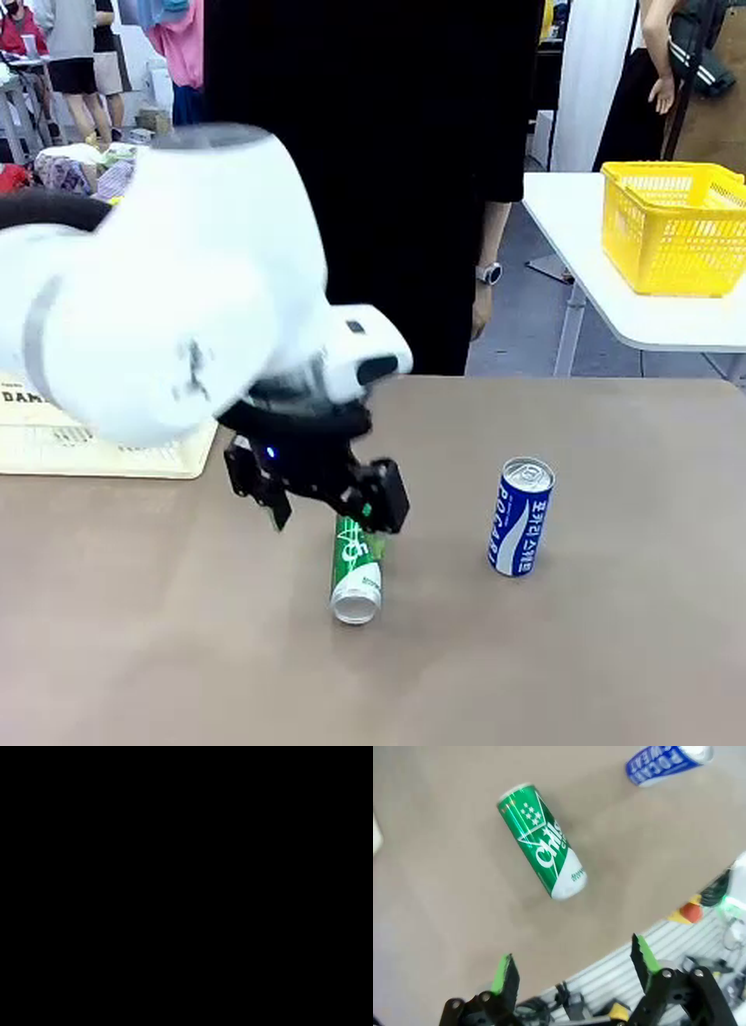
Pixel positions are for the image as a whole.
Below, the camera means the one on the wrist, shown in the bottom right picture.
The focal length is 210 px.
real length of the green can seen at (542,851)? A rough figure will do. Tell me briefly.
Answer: I'd say 5 inches.
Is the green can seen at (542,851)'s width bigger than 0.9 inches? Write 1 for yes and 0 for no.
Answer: 1
